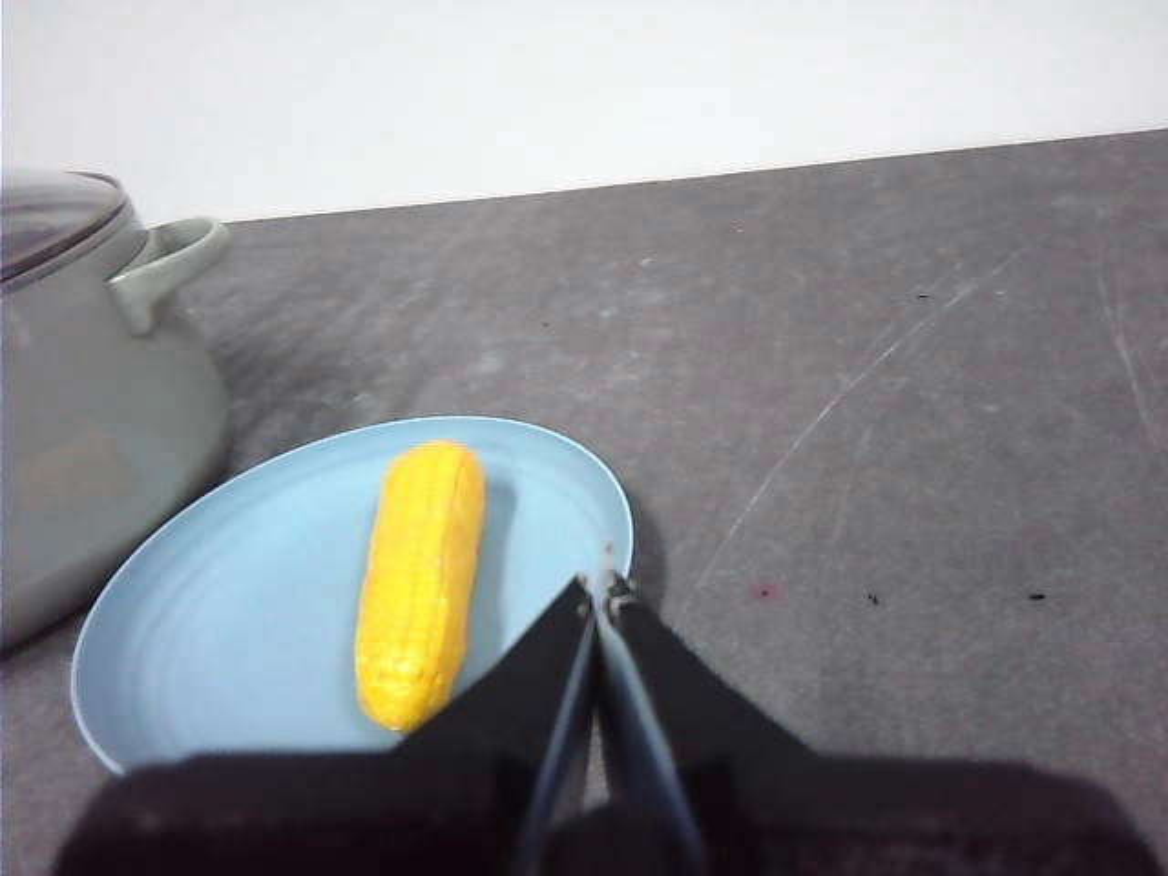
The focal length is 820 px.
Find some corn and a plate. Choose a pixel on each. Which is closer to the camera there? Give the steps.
Corn: pixel (420, 581), depth ≈ 27.5 cm
Plate: pixel (199, 619), depth ≈ 31.8 cm
Depths: 27.5 < 31.8
Closer to the camera: corn
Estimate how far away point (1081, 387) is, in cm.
38.1
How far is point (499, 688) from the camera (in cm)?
9.1
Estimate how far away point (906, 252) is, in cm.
53.8
